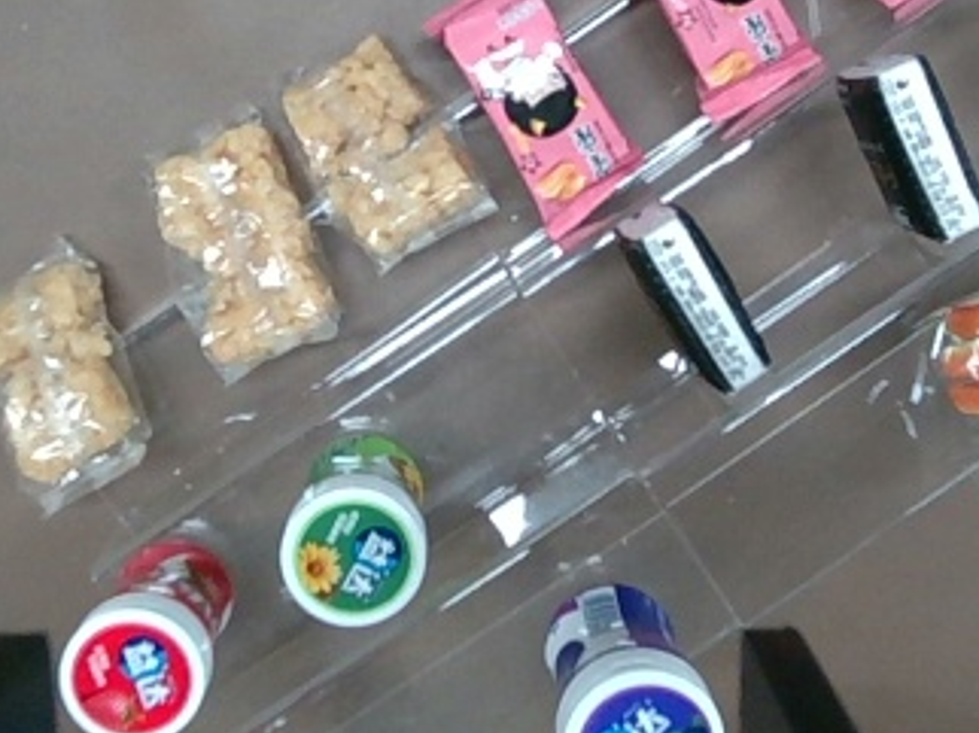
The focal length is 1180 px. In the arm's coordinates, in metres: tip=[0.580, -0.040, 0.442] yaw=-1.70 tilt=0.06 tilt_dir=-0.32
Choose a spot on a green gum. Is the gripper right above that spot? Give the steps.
Green gum: pixel (360, 536)
Where the gripper would land: (458, 284)
Offset right in the picture ≈ -0.036 m
Offset up in the picture ≈ -0.077 m
Picture right, in the arm's axes = (cos(yaw), sin(yaw)) = (cos(-1.70), sin(-1.70)) = (-0.129, -0.992)
Picture up, in the arm's axes = (-sin(yaw), cos(yaw)) = (0.992, -0.129)
Move = offset right × picture right + offset up × picture up = -0.036 × (-0.129, -0.992) + (-0.077) × (0.992, -0.129) = (-0.072, 0.046) m
New position = tip + move = (0.580, -0.040) + (-0.072, 0.046) = (0.508, 0.006) m
Distance to move = √((-0.072)² + 0.046²) = 0.085 m
Lined up (within 0.02 m)? 0.085 ≥ 0.02, so no
